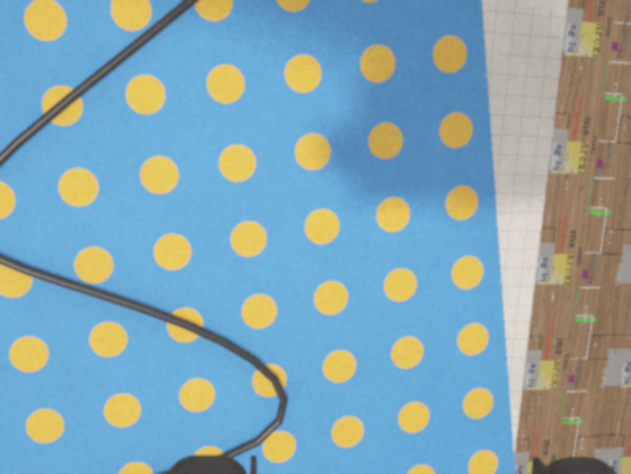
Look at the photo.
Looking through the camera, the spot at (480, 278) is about 41.9cm away.
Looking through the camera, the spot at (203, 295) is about 38.0cm away.
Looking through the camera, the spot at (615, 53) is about 145.4cm away.
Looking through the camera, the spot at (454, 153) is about 40.0cm away.
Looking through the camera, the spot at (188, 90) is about 35.8cm away.
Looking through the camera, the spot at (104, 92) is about 34.8cm away.
